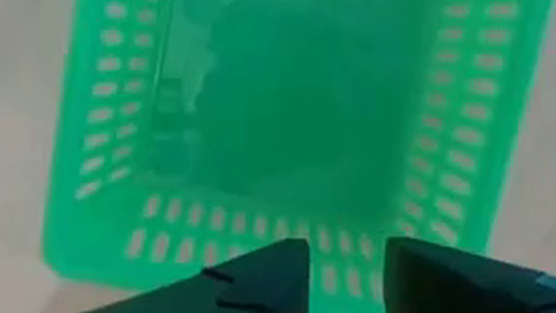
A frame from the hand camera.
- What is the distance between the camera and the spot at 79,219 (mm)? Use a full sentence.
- Looking through the camera, the spot at 79,219 is about 174 mm away.
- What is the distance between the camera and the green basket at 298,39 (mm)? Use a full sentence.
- Looking through the camera, the green basket at 298,39 is about 210 mm away.
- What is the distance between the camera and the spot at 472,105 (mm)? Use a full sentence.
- Looking through the camera, the spot at 472,105 is about 186 mm away.
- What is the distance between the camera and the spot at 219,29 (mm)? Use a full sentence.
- Looking through the camera, the spot at 219,29 is about 208 mm away.
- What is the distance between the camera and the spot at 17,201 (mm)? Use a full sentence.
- Looking through the camera, the spot at 17,201 is about 214 mm away.
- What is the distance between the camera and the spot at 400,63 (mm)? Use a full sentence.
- Looking through the camera, the spot at 400,63 is about 213 mm away.
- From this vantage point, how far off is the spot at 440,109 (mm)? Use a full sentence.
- The spot at 440,109 appears at a camera distance of 205 mm.
